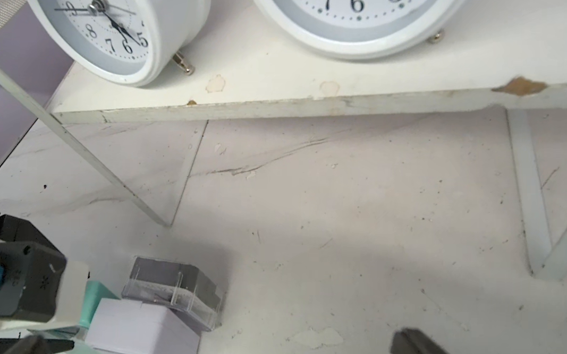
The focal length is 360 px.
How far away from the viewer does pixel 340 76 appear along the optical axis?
0.157 meters

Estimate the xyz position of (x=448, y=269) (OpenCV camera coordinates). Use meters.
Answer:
(0.107, 0.057, 0.271)

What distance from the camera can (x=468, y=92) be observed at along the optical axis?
139 millimetres

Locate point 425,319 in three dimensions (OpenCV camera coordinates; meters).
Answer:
(0.088, 0.085, 0.259)

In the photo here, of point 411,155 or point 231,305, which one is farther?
point 411,155

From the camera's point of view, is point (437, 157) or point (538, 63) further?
point (437, 157)

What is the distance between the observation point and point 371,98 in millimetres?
149

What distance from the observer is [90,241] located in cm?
35.8

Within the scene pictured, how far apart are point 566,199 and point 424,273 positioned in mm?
102

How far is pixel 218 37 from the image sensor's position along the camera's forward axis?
194 mm

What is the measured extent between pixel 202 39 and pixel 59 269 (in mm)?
137

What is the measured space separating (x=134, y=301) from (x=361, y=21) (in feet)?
0.717

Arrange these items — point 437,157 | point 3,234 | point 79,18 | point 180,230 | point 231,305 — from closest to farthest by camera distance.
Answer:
point 79,18 < point 3,234 < point 231,305 < point 437,157 < point 180,230

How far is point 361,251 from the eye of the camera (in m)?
0.289

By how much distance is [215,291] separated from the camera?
0.275 metres

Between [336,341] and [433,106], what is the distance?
176 mm

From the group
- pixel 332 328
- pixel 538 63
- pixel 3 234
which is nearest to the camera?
pixel 538 63

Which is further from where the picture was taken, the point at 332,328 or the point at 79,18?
the point at 332,328

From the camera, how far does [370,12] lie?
14.1 cm

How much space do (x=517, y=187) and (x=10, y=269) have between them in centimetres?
31.9

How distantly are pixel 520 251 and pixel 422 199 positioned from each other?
0.063 metres

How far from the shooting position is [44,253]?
0.497 ft

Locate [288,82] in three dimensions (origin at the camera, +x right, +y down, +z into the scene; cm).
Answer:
(0.1, -4.0, 16.3)
